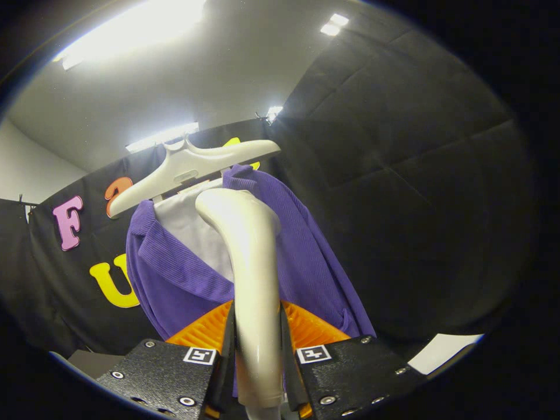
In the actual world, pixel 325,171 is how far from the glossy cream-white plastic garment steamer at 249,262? 836 mm
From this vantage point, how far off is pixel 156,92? 1389 mm
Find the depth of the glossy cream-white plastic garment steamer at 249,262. 121 mm
